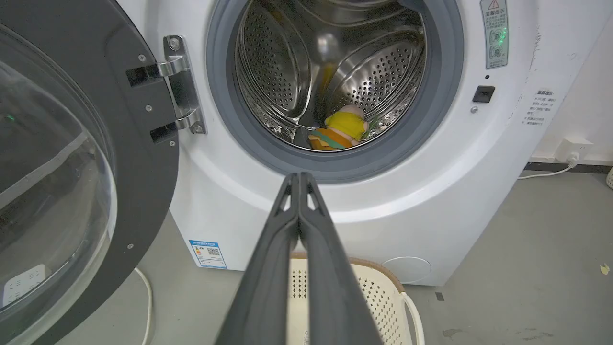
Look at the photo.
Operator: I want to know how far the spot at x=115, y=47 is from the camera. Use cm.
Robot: 23.5
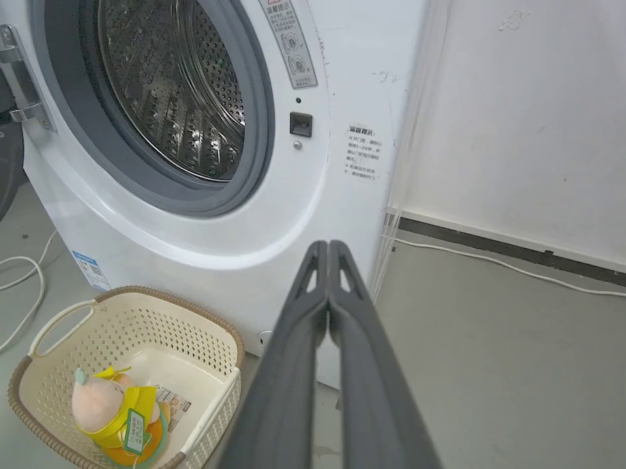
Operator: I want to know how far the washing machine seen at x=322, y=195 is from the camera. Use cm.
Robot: 32.2
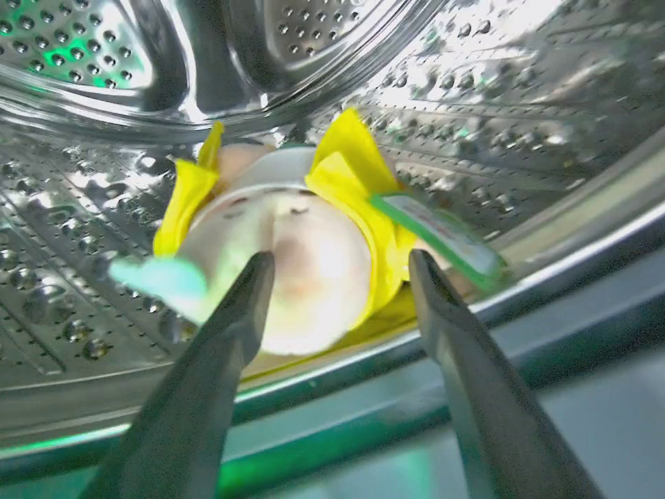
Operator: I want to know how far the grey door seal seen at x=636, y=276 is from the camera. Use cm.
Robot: 9.0
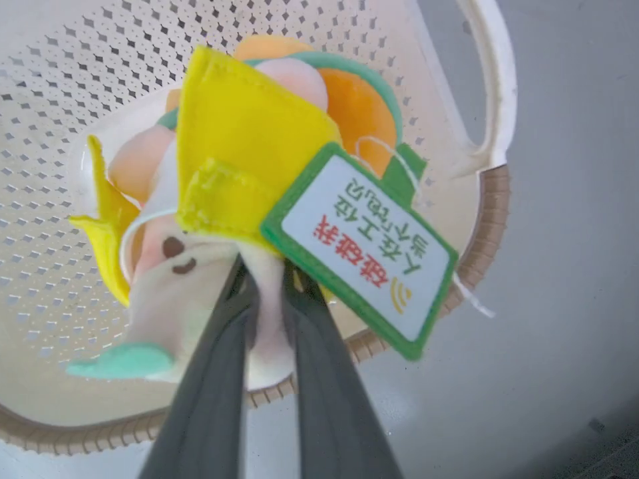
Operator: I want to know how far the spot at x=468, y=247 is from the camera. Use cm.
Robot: 16.3
